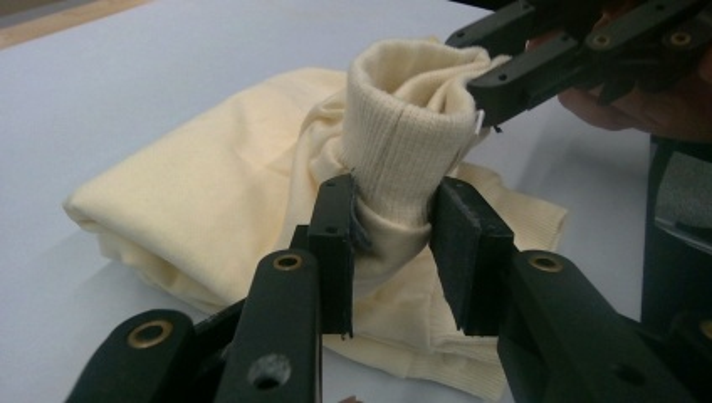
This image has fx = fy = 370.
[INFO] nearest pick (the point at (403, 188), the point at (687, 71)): The point at (403, 188).
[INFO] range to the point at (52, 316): 0.161 m.
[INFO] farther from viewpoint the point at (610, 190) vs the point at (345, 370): The point at (610, 190).
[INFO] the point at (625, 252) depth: 0.202 m.
